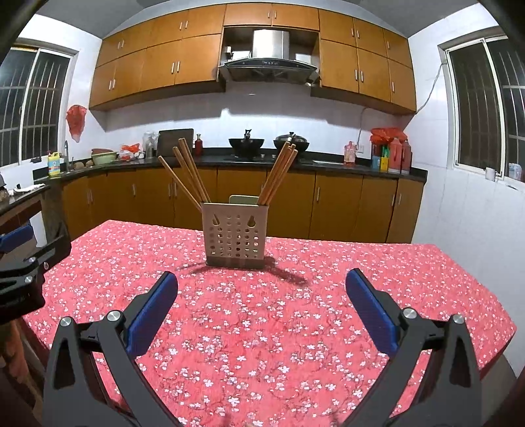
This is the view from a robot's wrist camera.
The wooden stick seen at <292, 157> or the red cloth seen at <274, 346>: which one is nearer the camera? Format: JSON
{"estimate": "red cloth"}
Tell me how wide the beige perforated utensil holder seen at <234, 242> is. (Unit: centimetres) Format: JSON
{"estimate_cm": 12.8}
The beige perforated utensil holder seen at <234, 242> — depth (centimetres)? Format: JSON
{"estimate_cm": 40.9}
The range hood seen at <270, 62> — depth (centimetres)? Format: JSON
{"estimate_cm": 135.4}
